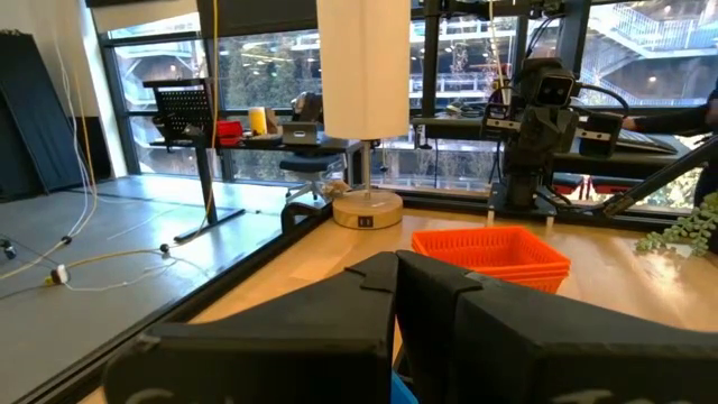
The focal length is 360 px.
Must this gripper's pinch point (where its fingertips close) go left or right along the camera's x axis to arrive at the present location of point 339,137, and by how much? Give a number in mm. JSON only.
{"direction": "left", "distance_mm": 51}

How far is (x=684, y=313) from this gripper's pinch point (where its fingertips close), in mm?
494

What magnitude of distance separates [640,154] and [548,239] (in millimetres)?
570

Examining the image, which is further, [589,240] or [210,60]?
[210,60]

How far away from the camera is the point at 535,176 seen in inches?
27.48

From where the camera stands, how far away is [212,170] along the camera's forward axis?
9.034ft

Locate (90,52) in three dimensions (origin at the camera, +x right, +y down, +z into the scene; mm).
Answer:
(-2882, -1621, 3806)

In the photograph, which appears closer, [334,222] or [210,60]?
[334,222]

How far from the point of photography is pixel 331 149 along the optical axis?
2.129 metres

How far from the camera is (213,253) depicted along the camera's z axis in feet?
7.910

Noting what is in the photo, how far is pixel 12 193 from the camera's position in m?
3.420

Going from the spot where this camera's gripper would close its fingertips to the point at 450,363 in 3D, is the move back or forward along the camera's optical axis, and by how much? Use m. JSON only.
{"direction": "back", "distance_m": 0.048}

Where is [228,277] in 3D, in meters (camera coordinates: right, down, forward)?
(-0.186, 0.101, 0.504)

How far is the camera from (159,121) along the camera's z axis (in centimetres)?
228.3

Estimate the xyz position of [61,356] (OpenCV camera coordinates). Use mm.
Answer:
(-1263, 634, 1507)

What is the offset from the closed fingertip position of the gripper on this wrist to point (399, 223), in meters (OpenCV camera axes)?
(0.065, 0.018, 0.611)

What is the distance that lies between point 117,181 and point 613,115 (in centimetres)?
487.7

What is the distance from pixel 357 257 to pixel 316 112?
105.85 inches

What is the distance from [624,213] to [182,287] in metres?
2.043

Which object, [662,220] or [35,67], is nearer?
[662,220]

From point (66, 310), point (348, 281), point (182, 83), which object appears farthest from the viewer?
point (182, 83)

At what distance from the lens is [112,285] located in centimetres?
203.6

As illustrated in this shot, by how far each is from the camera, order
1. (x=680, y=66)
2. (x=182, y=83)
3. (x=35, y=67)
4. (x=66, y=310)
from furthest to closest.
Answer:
(x=35, y=67) > (x=680, y=66) > (x=182, y=83) > (x=66, y=310)

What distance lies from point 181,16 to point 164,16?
0.199 m

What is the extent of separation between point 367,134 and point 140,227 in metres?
2.861

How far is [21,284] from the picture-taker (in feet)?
6.781

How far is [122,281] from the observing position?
82.15 inches
